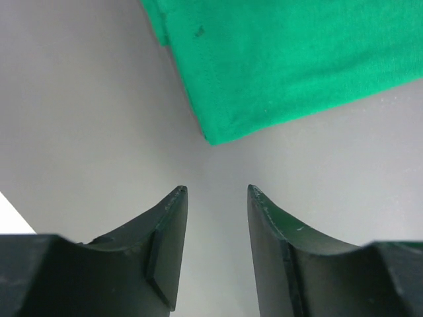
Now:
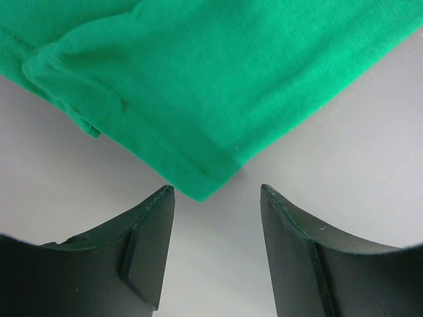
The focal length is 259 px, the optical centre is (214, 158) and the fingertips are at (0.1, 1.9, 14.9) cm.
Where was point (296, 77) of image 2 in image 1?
[335, 73]
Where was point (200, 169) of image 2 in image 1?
[229, 116]
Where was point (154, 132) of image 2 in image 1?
[209, 66]
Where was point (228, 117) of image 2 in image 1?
[270, 82]
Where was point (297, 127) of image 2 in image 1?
[317, 113]
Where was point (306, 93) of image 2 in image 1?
[336, 88]
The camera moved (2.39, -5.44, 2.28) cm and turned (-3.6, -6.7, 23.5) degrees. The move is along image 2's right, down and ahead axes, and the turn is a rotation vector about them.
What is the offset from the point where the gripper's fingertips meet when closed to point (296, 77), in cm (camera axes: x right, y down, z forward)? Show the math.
Same point in image 1: (335, 73)
Lens distortion: small
Corrected for the turn = (335, 73) rotated by (3.6, 6.7, -23.5) degrees = (325, -2)
Parallax in y = -2 − 77 = -79 px
Pixels from centre = -2 − 158 = -160 px
Depth = (focal length × move down − pixels from centre × move ahead) / parallax = (259 × (-5.44) − (-160) × 2.28) / (-79) = (-1408.96 − (-364.8)) / (-79) = -1044.16 / (-79) = 13.2 cm
Right of the camera = (x − centre x) × depth / focal length = (296 − 214) × 13.2 / 259 = 4.2 cm
Down from the camera = (y − centre y) × depth / focal length = (77 − 158) × 13.2 / 259 = -4.1 cm
Offset = (right, down, depth) − fingertips = (4.2, -4.1, 13.2) − (0.1, 1.9, 14.9) = (4.1, -6.0, -1.7) cm
Is that point where the fingertips would close? no
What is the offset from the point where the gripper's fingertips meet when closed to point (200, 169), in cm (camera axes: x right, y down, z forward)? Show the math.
Same point in image 1: (229, 116)
Lens distortion: small
Corrected for the turn = (229, 116) rotated by (3.6, 6.7, -23.5) degrees = (237, 90)
Parallax in y = 90 − 169 = -79 px
Pixels from centre = 90 − 158 = -68 px
Depth = (focal length × move down − pixels from centre × move ahead) / parallax = (259 × (-5.44) − (-68) × 2.28) / (-79) = (-1408.96 − (-155.04)) / (-79) = -1253.92 / (-79) = 15.9 cm
Right of the camera = (x − centre x) × depth / focal length = (200 − 214) × 15.9 / 259 = -0.9 cm
Down from the camera = (y − centre y) × depth / focal length = (169 − 158) × 15.9 / 259 = 0.7 cm
Offset = (right, down, depth) − fingertips = (-0.9, 0.7, 15.9) − (0.1, 1.9, 14.9) = (-1.0, -1.2, 1.0) cm
Is that point where the fingertips would close? no
